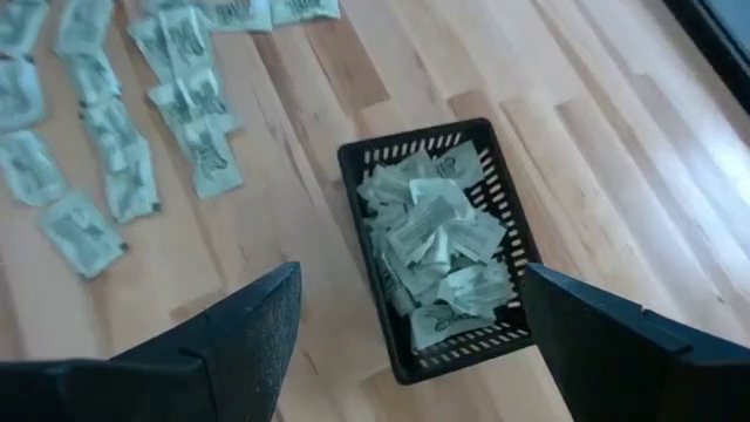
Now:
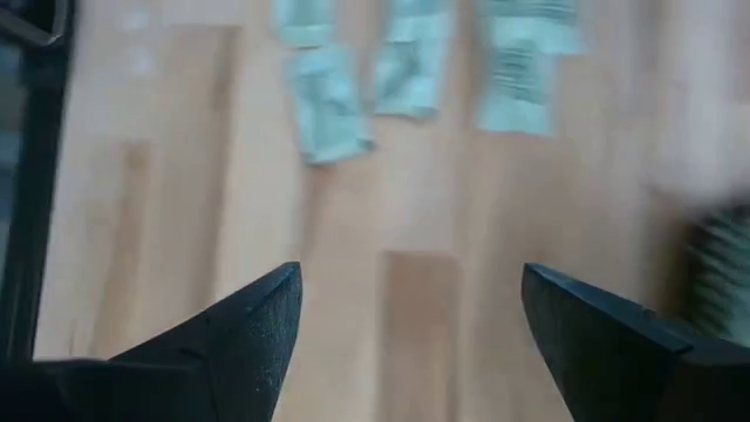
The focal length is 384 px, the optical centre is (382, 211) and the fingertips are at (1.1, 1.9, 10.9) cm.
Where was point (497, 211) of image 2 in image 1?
[237, 243]
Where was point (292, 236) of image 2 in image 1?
[93, 336]
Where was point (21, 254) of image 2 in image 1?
out of view
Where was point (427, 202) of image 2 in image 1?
[185, 263]
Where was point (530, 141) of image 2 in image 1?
[237, 190]
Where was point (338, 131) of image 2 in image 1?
[97, 248]
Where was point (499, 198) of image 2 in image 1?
[235, 234]
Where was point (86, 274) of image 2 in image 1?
out of view
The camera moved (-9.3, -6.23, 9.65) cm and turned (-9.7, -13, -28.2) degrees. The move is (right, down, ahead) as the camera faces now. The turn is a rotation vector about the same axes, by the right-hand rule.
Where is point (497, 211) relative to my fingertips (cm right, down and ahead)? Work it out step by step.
Same point in image 1: (237, 243)
Lens distortion: small
Corrected for the turn = (237, 243) rotated by (9.7, 13, 28.2) degrees = (343, 131)
Parallax in x = 343 - 497 = -154 px
Pixels from centre = 343 - 382 = -39 px
Depth = (focal length * move right - pixels from centre * move ahead) / parallax = (384 * (-9.3) - (-39) * 9.65) / (-154) = (-3571.2 - (-376.35)) / (-154) = -3194.85 / (-154) = 20.7 cm
Right of the camera = (x - centre x) * depth / focal length = (497 - 382) * 20.7 / 384 = 6.2 cm
Down from the camera = (y - centre y) * depth / focal length = (211 - 211) * 20.7 / 384 = 0.0 cm
Offset = (right, down, depth) - fingertips = (6.2, 0.0, 20.7) - (1.1, 1.9, 10.9) = (5.1, -1.9, 9.8) cm
Between the fingers? no
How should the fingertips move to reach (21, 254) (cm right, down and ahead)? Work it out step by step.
Same point in image 1: out of view, so can't triangulate
Depth: about 20.2 cm
Right of the camera: about -19.2 cm
Down from the camera: about 2.3 cm
Offset = (right, down, depth) - fingertips = (-19.2, 2.3, 20.2) - (1.1, 1.9, 10.9) = (-20.3, 0.4, 9.3) cm
Between the fingers? no
